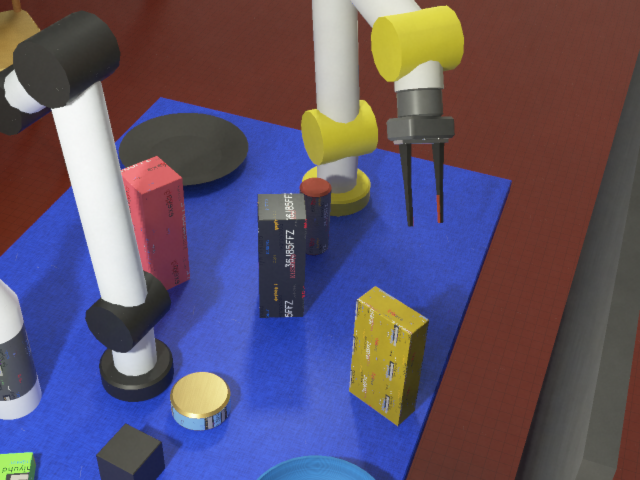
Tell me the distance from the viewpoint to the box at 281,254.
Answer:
1.36 m
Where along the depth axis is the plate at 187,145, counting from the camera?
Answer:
1.80 m
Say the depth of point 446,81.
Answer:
3.92 m
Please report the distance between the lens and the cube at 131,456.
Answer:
1.16 m
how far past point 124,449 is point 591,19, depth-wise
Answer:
3.27 m
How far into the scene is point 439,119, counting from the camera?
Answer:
1.36 m
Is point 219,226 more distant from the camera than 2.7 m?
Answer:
no
